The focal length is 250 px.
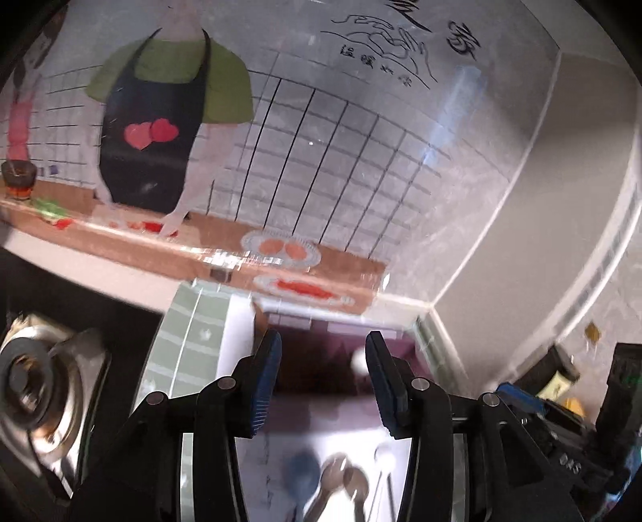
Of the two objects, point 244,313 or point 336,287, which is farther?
point 336,287

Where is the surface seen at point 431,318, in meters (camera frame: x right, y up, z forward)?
(0.211, -0.090, 0.439)

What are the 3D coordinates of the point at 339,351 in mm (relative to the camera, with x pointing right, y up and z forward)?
(18, -85, 253)

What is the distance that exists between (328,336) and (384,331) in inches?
2.82

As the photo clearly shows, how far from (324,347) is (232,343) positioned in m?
0.133

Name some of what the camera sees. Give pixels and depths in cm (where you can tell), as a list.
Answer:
- cartoon cook [169, 133]: 22.4 cm
- dark purple box [321, 361]: 25.3 cm
- white round-ended utensil [358, 363]: 25.3 cm
- gas burner [36, 386]

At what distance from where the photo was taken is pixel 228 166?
266 mm

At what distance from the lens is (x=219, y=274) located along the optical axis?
34.4 centimetres

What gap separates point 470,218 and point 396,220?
13.8 cm

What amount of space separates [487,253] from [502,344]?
0.158 metres

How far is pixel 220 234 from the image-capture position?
1.051 ft

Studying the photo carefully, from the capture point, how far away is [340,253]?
0.364 metres

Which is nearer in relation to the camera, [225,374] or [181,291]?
[225,374]

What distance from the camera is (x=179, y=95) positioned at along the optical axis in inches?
7.80

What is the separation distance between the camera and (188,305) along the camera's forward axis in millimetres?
311

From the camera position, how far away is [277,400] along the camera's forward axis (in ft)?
0.855

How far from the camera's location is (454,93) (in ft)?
0.738

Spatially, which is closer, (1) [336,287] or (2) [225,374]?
(2) [225,374]
